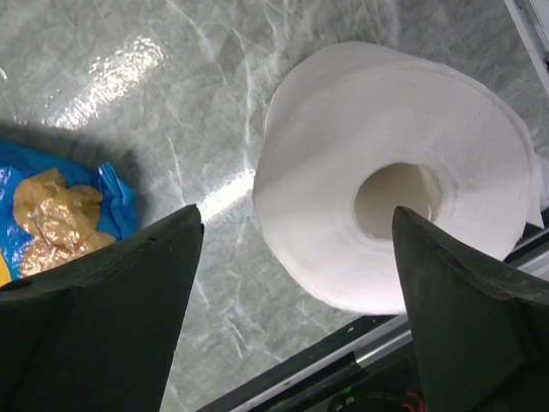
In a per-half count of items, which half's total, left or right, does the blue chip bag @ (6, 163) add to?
Left
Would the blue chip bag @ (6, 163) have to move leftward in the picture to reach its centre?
No
